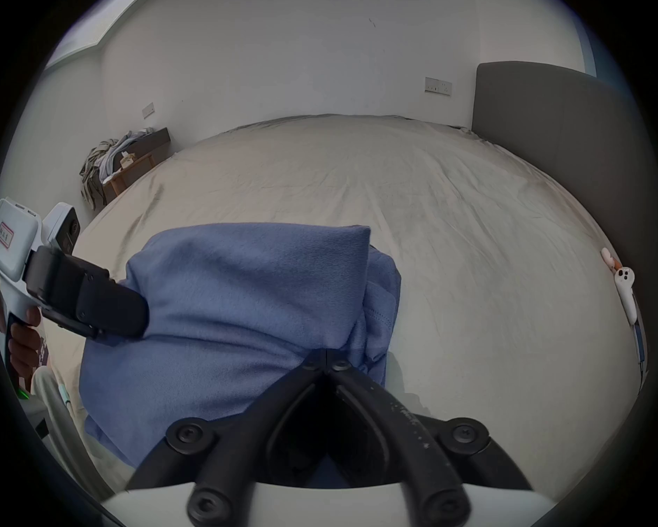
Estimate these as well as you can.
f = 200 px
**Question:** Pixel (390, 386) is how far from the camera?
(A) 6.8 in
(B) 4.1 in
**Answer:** (B)

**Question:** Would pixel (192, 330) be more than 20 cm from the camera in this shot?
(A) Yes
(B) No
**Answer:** (B)

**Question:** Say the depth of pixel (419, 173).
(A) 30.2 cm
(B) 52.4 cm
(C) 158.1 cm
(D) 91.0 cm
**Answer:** (A)

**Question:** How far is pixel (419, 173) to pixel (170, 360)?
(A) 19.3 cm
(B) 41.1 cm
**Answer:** (B)

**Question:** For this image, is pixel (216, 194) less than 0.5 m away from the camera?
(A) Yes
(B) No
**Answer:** (A)

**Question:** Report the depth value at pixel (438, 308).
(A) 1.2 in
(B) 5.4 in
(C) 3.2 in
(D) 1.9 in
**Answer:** (B)

